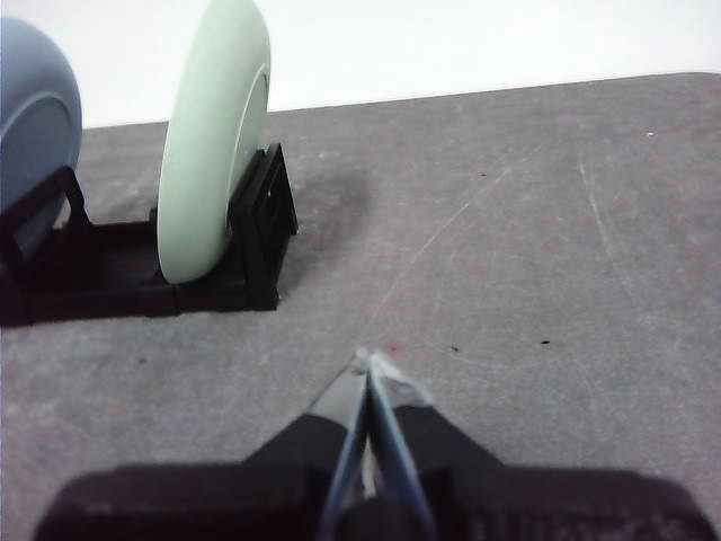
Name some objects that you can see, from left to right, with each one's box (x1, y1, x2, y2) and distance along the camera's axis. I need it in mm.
1. blue plate: [0, 17, 82, 258], 355 mm
2. light green plate: [158, 0, 270, 283], 271 mm

